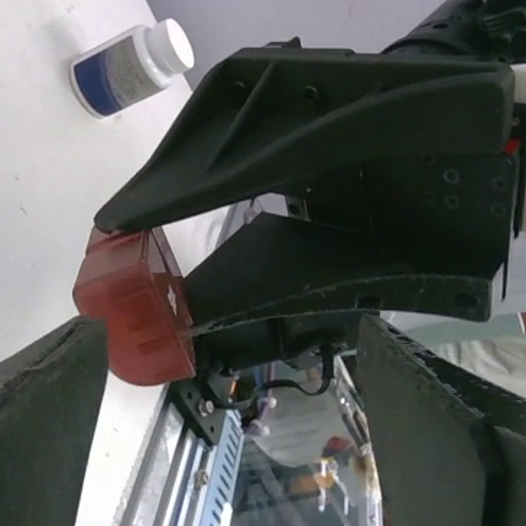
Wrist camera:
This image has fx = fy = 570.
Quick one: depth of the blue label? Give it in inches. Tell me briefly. Estimated at 16.8 in.
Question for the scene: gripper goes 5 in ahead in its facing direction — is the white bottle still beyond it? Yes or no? Yes.
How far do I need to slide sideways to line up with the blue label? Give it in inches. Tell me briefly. Roughly 4.2 in left.
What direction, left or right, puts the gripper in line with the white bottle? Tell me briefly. Left, no doubt.
